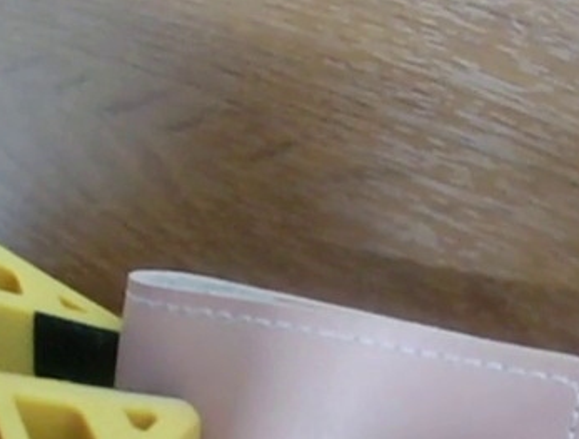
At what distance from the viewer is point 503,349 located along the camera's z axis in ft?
0.293

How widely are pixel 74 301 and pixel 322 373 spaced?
0.135 ft

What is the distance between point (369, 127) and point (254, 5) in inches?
1.14

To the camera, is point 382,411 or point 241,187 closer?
point 382,411

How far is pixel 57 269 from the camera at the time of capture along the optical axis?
12.5cm

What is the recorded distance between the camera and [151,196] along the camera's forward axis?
119 millimetres

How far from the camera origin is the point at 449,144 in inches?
4.08

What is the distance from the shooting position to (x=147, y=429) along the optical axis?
8.3 centimetres

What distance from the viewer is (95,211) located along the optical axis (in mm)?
123

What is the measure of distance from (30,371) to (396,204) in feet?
0.200

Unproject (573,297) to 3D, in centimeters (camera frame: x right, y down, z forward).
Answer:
(4.2, 1.1, 9.7)

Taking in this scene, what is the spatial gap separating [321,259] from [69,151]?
0.052 metres

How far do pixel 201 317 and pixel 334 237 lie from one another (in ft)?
0.078

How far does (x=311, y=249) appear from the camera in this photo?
11.0 cm

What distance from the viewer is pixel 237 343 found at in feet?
0.331

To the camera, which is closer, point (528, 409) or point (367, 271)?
point (528, 409)

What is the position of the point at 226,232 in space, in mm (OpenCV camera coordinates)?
(-10, 2, 115)

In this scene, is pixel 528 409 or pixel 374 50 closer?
pixel 528 409

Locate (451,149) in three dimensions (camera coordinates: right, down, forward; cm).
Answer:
(2.4, -1.1, 10.4)

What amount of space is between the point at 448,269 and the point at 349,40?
0.039m

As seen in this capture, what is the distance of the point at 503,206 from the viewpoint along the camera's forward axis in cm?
10.1
